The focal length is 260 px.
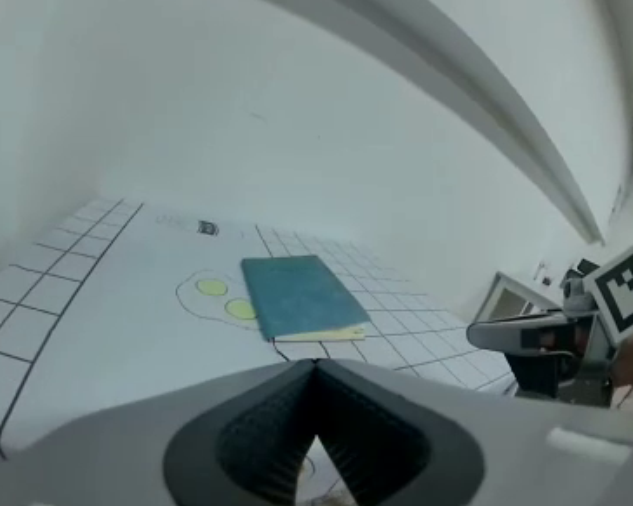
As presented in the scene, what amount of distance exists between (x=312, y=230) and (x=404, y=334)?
47.4cm

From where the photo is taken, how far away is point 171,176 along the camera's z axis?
0.59 metres

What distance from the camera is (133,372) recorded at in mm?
194

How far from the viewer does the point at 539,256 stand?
1737 millimetres

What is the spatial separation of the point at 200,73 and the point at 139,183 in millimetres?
305

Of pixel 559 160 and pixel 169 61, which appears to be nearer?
pixel 169 61

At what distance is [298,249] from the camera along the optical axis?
658 millimetres

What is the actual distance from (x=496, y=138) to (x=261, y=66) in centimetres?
105.4

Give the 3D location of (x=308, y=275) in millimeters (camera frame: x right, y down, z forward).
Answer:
(-14, 39, 454)

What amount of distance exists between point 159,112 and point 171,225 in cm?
27.7

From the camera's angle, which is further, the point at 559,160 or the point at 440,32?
the point at 559,160

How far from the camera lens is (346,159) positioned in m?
0.76

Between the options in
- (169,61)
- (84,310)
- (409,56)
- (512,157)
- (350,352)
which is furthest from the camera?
(512,157)

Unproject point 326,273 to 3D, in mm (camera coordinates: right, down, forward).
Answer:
(17, 37, 466)

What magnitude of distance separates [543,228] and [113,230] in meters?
2.36

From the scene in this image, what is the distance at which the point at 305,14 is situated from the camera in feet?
1.74

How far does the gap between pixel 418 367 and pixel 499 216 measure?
1.28 m

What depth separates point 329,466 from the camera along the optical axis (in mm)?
201

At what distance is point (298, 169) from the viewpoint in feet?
2.34

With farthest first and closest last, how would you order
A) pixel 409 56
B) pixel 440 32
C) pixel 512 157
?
pixel 512 157
pixel 409 56
pixel 440 32

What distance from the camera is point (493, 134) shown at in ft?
3.20

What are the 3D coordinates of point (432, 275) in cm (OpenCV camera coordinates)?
(54.1, 11.0, 117.1)

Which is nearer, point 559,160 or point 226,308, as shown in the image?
point 226,308
